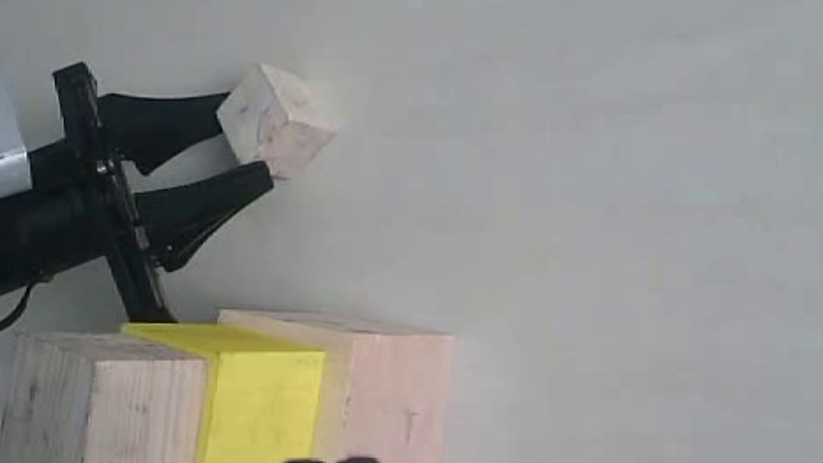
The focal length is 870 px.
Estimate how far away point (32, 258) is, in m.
0.421
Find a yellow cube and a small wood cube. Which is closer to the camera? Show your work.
Yellow cube: pixel (262, 394), depth ≈ 35.0 cm
Small wood cube: pixel (101, 423), depth ≈ 29.7 cm
Comparison: 29.7 < 35.0
Closer to the camera: small wood cube
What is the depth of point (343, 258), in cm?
47.1
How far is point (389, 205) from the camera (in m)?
0.454
